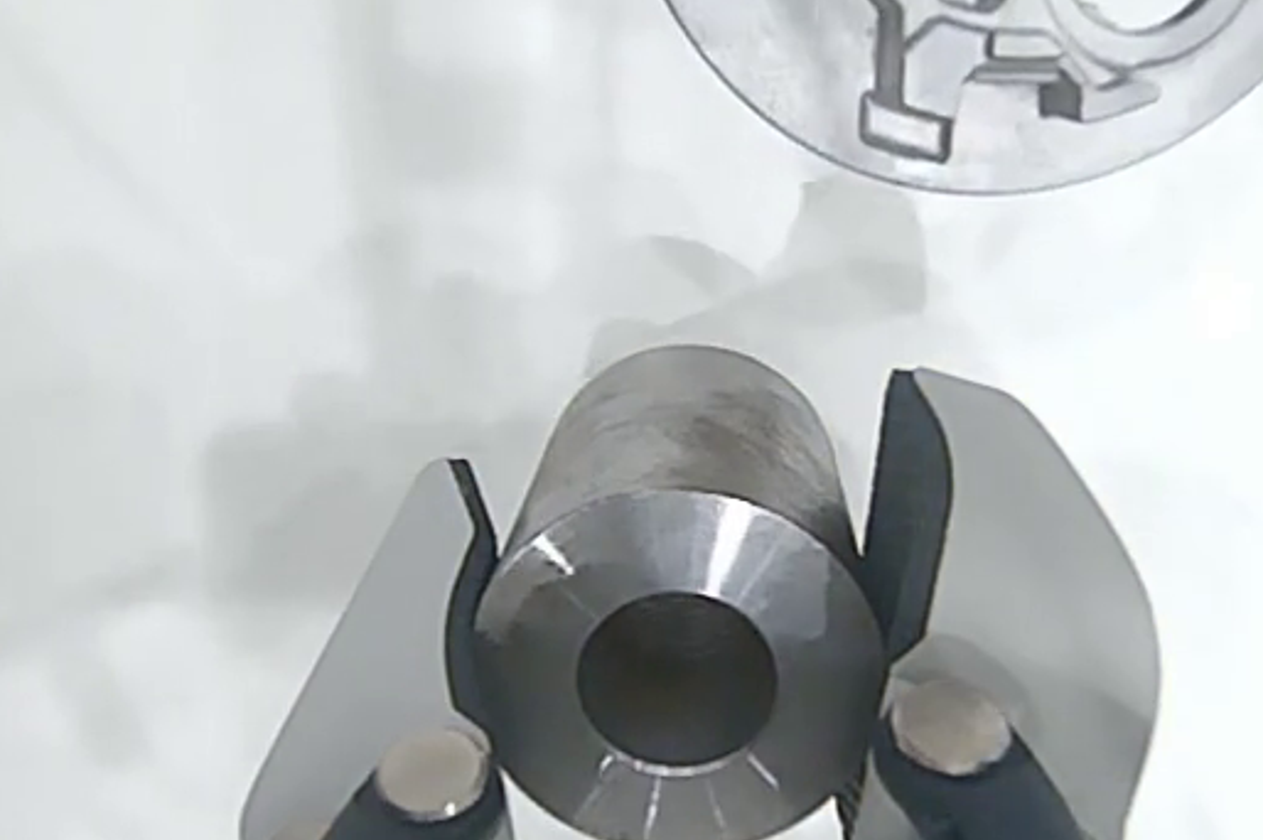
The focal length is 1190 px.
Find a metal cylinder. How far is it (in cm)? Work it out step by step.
Pixel: (676, 630)
Edge pixels: (479, 632), (852, 571)
Size in the image = √((852 - 479)² + (632 - 571)²) = 378 px
Actual size ≈ 3.3 cm
Distance from the camera = focal length × actual size / size in the image = 1190 × 3.3 / 378 = 10.4 cm
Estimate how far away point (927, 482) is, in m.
0.108
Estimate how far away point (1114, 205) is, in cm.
15.0
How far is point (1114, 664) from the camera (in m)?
0.094
